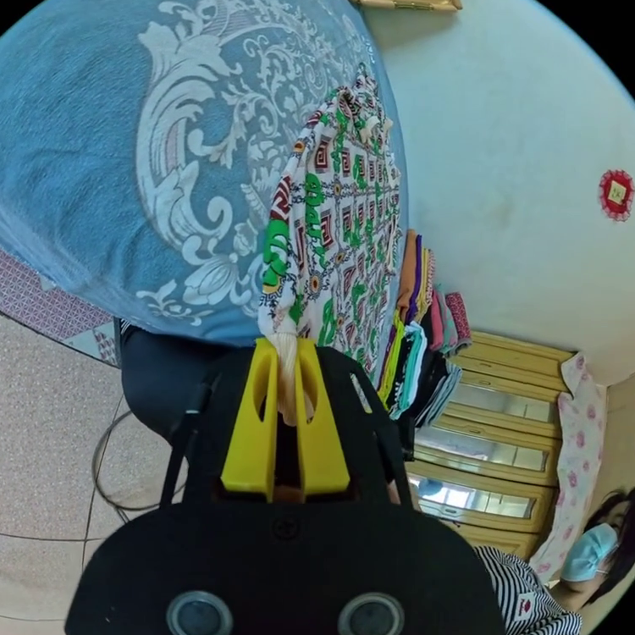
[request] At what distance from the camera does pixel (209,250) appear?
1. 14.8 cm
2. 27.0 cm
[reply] 1
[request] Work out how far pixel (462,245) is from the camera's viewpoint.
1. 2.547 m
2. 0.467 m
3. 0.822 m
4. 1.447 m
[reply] 4
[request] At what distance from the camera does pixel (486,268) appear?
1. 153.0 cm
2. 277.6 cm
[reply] 1
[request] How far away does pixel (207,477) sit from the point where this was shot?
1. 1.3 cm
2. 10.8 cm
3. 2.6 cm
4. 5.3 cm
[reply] 4
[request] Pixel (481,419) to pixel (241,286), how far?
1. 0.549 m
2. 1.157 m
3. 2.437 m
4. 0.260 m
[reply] 3
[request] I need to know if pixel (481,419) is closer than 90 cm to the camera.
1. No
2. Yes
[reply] 1
